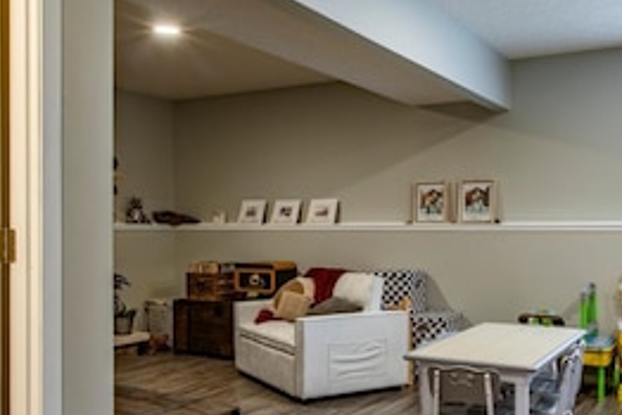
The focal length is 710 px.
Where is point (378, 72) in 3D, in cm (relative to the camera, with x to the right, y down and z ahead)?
(43, -84, 449)

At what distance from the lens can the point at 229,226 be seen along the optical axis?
7.32 metres

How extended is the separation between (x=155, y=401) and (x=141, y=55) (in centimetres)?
372

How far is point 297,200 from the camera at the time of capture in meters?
6.94

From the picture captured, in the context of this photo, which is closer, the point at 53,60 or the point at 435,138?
the point at 53,60

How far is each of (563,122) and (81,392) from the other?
179 inches

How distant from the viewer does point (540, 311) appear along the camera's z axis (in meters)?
5.50

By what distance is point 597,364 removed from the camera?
4869mm

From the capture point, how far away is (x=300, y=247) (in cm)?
685

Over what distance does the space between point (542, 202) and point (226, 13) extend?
320 cm

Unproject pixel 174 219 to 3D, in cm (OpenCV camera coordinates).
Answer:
(-142, 13, 755)

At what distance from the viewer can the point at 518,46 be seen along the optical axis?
5277 mm

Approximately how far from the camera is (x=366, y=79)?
188 inches

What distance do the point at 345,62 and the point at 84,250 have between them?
8.48ft

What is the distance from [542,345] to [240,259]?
4292mm

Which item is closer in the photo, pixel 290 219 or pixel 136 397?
pixel 136 397

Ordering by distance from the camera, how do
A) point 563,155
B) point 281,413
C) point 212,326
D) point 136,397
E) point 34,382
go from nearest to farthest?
point 34,382 → point 136,397 → point 281,413 → point 563,155 → point 212,326

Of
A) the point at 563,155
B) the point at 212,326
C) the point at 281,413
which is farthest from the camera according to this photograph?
the point at 212,326

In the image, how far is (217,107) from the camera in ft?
24.8

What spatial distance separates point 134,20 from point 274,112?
262 centimetres

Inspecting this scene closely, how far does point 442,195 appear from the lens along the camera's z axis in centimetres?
606

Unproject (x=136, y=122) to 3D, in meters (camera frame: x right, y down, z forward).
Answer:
(-1.77, -0.87, 7.40)

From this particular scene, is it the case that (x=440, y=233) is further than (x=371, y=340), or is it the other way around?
(x=440, y=233)
